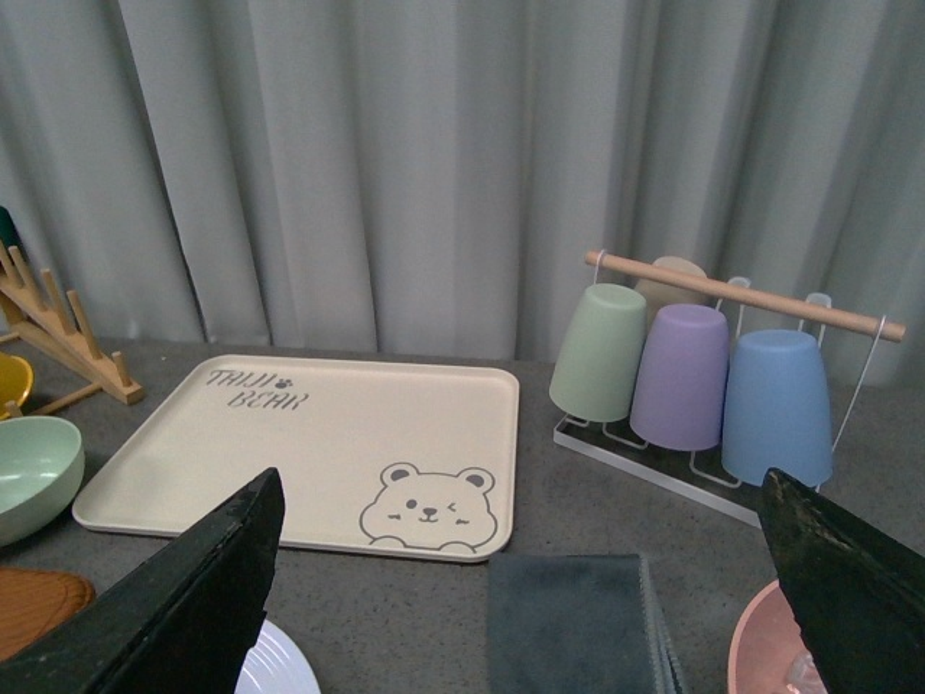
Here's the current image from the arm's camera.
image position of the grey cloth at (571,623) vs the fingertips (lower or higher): lower
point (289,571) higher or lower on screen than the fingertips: lower
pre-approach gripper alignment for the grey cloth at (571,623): right by 6 cm, down by 28 cm
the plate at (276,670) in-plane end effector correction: left by 12 cm, down by 27 cm
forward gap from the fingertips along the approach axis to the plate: 13 cm
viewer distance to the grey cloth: 39 cm
